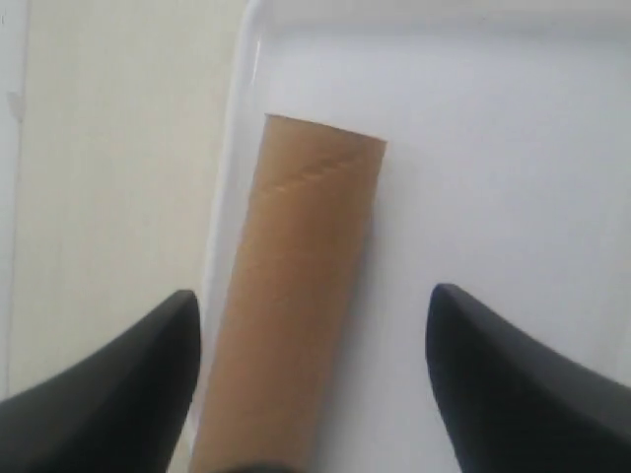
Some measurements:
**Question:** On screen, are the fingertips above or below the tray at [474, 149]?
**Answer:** below

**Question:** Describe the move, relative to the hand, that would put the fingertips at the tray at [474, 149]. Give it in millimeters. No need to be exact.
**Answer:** right: 64, up: 27 and forward: 94

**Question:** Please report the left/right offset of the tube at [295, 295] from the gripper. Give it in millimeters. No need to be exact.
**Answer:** left: 8

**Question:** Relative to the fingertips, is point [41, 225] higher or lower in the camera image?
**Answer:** higher

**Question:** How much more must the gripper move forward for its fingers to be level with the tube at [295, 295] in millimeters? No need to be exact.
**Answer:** 42

